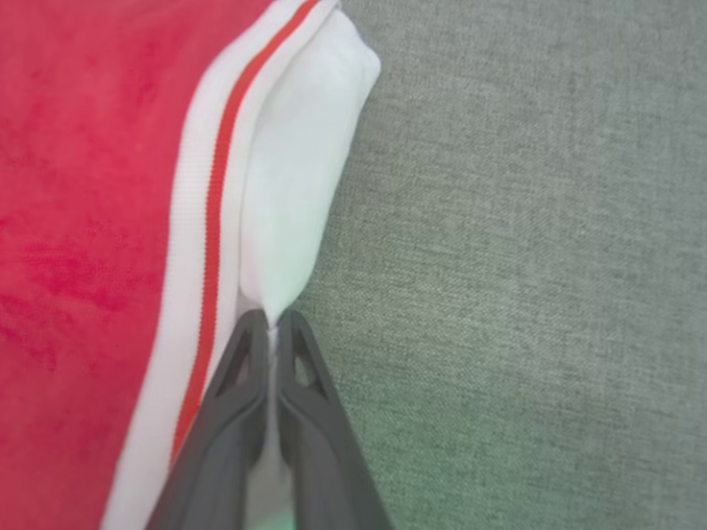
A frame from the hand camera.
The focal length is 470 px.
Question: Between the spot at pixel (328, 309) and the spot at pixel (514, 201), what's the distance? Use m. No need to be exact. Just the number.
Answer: 0.06

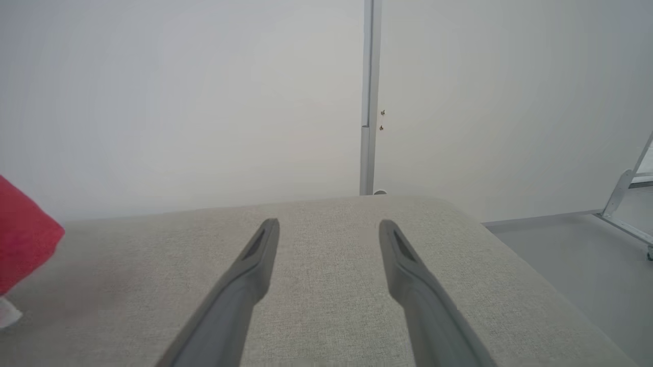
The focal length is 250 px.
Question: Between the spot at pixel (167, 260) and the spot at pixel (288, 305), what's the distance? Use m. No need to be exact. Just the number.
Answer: 0.17

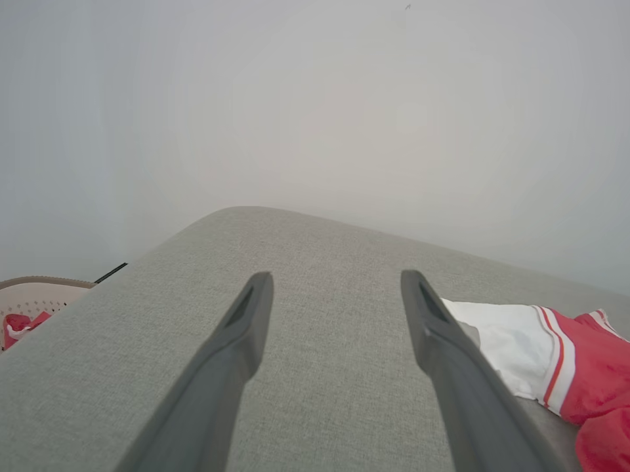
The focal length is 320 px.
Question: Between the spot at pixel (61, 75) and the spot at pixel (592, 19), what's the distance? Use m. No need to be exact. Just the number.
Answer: 0.92

